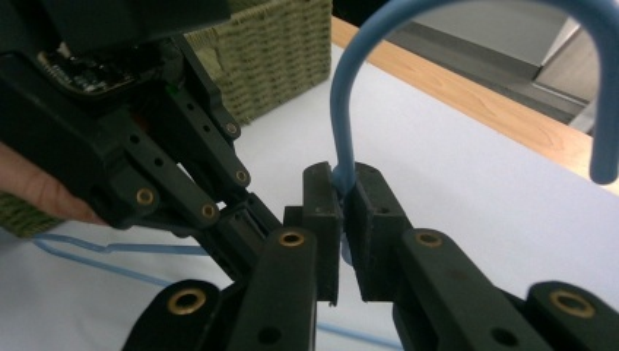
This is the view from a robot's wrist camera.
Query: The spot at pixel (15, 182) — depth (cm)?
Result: 10.6 cm.
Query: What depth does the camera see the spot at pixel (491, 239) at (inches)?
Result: 10.7 in.
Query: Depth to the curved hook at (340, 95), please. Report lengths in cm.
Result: 7.9 cm.
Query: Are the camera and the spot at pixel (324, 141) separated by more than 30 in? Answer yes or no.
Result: No.
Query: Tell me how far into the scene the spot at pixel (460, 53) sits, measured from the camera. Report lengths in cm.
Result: 159.1 cm.
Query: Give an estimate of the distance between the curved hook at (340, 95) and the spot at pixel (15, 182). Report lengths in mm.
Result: 112 mm.
